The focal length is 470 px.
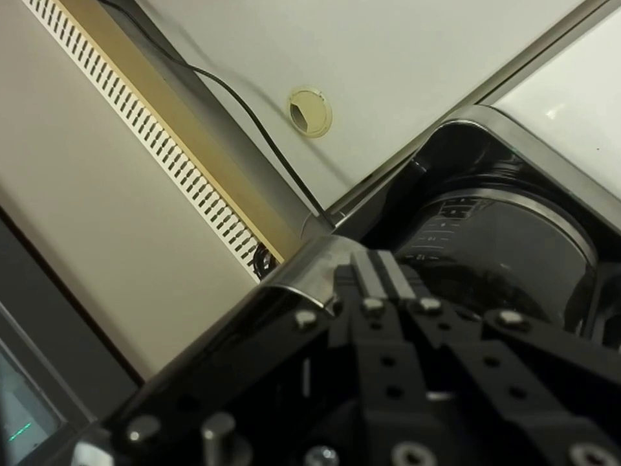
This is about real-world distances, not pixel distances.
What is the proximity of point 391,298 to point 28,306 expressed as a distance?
17.97 inches

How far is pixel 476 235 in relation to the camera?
0.310 meters

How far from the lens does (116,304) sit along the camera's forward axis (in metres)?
0.523

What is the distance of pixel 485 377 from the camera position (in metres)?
0.095

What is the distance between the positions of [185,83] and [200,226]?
234 mm

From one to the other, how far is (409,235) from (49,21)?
2.005 ft

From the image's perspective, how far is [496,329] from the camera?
0.401ft

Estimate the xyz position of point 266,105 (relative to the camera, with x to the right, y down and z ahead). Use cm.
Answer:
(-6.5, -19.0, 70.3)

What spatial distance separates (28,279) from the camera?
0.480 meters

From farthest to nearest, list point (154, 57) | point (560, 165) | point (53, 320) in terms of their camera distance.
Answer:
point (154, 57) > point (53, 320) > point (560, 165)

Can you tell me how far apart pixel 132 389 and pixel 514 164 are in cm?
41.9

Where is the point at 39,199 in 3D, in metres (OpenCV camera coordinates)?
(-0.314, -0.039, 0.536)

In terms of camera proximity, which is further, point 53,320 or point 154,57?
point 154,57

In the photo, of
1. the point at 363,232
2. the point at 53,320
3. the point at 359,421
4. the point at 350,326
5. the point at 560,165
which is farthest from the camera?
the point at 53,320

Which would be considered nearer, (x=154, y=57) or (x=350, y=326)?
(x=350, y=326)

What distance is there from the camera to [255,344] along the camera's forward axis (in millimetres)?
110

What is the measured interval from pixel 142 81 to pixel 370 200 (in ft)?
1.327

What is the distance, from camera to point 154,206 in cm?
61.6

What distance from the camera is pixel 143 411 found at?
0.286ft

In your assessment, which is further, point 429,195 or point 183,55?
point 183,55

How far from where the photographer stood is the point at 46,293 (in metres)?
0.485

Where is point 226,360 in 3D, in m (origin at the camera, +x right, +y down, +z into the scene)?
(-0.019, 0.028, 0.103)

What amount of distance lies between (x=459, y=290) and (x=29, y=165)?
1.682 feet
